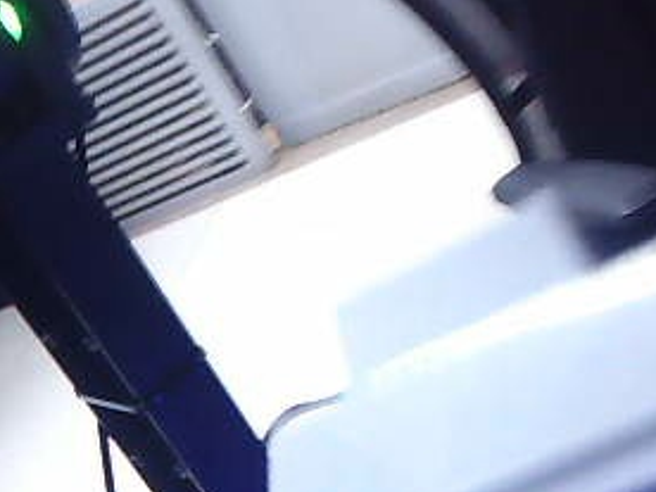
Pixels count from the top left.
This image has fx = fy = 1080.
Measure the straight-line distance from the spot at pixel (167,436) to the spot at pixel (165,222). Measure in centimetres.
343.0 cm
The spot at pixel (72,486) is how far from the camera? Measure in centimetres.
254.8 cm
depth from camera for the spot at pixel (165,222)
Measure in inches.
147.9 in
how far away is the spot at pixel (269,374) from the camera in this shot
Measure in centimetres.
238.4 cm
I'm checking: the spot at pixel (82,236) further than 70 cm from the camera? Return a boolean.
False
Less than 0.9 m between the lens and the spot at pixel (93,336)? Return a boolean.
True
